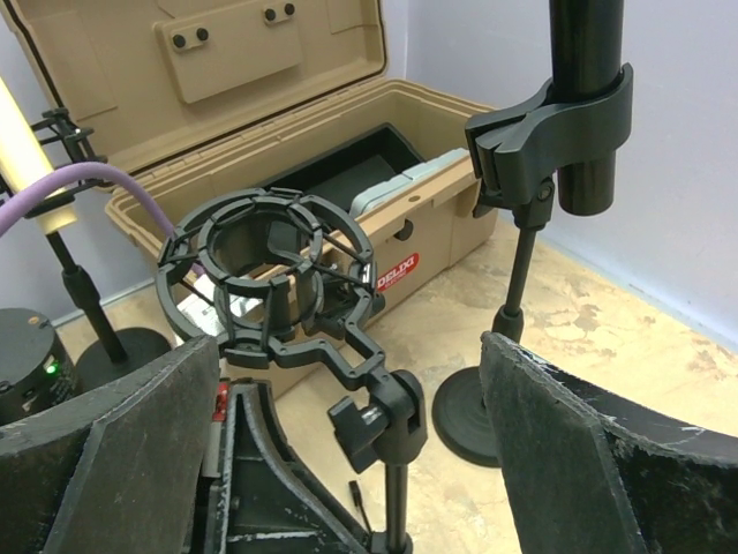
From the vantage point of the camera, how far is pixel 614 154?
0.319 metres

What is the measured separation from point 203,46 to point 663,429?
595 millimetres

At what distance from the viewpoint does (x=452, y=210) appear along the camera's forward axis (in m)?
0.592

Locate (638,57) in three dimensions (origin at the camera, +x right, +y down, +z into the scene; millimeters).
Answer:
(286, -233, 541)

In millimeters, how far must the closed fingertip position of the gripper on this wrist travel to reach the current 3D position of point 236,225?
110

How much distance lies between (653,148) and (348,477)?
0.484 m

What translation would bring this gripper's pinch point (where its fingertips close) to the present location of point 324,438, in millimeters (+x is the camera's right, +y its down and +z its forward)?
(-37, 132, 346)

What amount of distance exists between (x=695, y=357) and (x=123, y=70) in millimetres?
687

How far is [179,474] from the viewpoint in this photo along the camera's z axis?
0.355 feet

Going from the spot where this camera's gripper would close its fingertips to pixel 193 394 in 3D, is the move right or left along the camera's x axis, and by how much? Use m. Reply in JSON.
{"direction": "left", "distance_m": 0.034}

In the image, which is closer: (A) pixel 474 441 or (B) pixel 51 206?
(B) pixel 51 206

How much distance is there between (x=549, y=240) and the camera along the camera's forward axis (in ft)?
2.373

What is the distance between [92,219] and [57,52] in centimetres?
23.3

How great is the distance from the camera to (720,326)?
1.918 feet

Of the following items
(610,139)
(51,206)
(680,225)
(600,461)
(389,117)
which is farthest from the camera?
(389,117)

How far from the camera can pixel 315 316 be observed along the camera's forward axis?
8.07 inches

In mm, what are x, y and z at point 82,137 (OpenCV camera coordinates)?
(-203, -98, 345)

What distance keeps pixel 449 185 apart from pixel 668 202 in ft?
0.884

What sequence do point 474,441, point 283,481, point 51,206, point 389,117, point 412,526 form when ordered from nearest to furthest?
point 283,481, point 51,206, point 412,526, point 474,441, point 389,117

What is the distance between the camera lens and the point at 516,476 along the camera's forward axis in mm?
107

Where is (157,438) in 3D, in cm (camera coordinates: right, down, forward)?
(-4.1, 3.1, 9.5)

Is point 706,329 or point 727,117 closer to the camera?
point 727,117

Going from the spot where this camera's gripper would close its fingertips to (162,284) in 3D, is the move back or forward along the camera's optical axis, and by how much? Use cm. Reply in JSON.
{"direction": "forward", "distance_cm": 6.0}

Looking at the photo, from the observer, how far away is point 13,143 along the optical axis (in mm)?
328

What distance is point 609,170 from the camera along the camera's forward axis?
325mm

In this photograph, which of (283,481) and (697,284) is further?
(697,284)

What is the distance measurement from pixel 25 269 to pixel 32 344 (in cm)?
48.5
